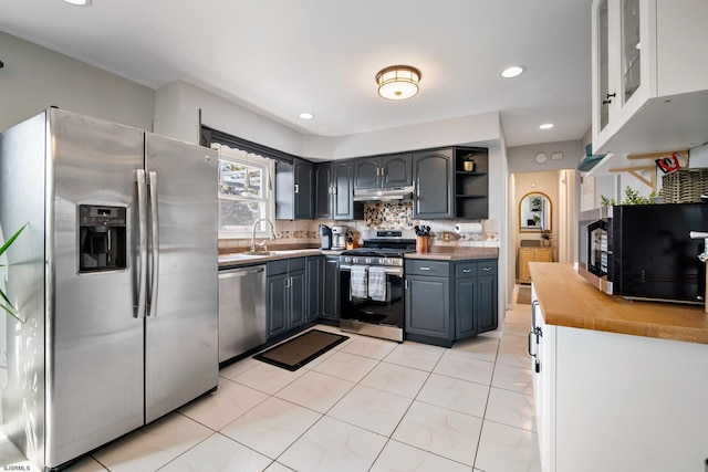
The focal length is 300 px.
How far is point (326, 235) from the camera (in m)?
3.855
